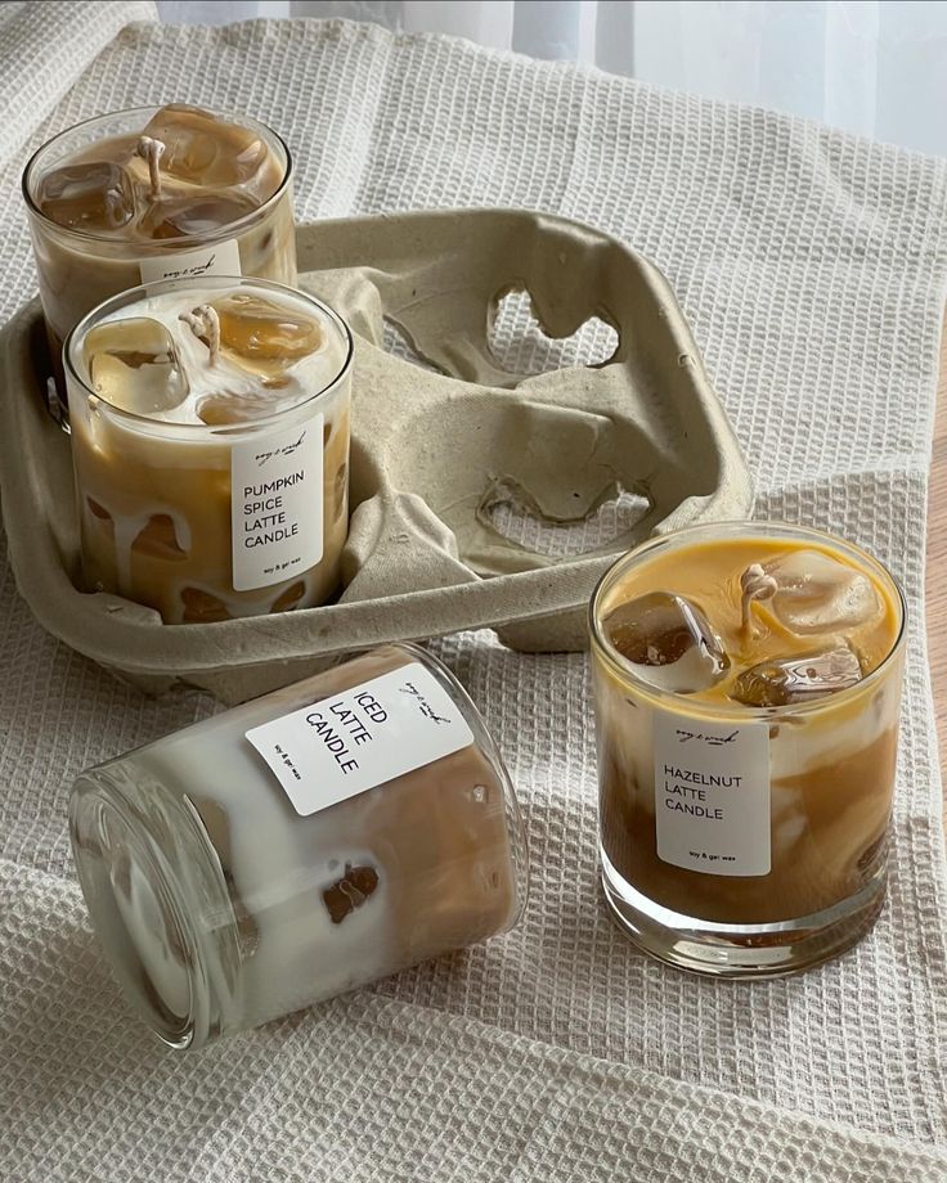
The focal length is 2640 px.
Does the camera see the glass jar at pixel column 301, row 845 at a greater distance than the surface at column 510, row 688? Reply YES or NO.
NO
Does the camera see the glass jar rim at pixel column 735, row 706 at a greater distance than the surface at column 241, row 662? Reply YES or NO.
NO
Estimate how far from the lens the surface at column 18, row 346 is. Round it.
Around 76 centimeters.
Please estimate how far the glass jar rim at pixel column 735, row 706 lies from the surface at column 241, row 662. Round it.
About 15 centimeters apart.
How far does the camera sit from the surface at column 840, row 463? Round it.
The depth is 78 centimeters.
